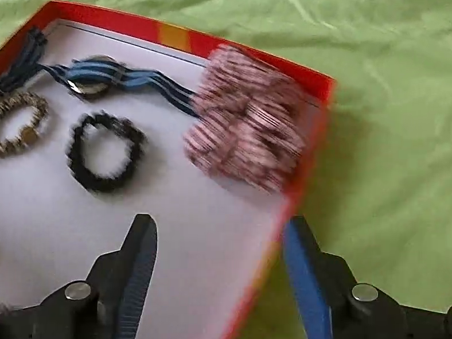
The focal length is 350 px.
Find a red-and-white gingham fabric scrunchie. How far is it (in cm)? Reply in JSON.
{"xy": [245, 136], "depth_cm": 18.9}
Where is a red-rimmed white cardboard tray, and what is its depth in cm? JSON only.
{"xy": [219, 229], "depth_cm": 19.6}
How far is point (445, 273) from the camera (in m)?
0.17
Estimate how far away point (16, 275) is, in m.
0.18
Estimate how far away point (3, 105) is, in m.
0.25
